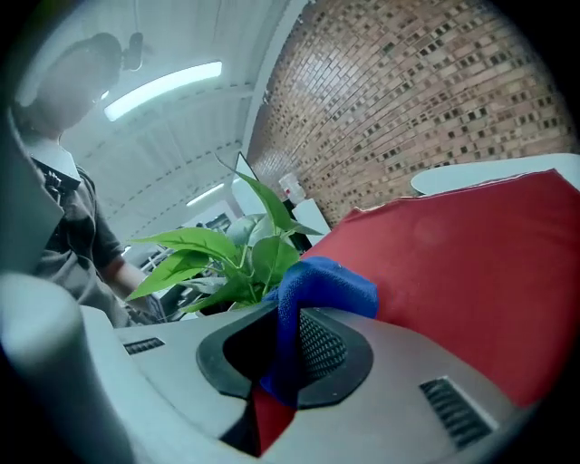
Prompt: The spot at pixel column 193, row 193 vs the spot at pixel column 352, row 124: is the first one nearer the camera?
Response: No

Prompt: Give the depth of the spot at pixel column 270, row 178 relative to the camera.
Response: 3.04 m

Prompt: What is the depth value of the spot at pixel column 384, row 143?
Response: 0.96 m

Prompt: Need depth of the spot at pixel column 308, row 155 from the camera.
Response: 1.79 m

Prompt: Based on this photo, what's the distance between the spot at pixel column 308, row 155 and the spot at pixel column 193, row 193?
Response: 4.39 m

